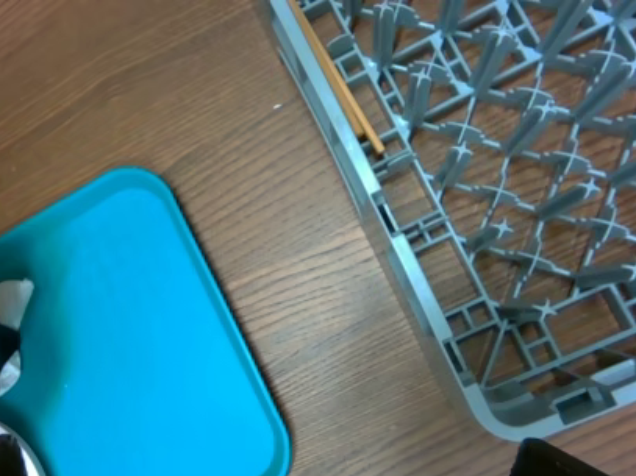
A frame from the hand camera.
### Tapping the teal tray at x=139, y=411 on its left edge sends it which way, toward the centre or away from the centre of the image?
[1] away from the centre [2] toward the centre
2

### If the robot kept only the left half of the image, would the teal tray at x=139, y=411 still be visible?
[1] yes [2] no
1

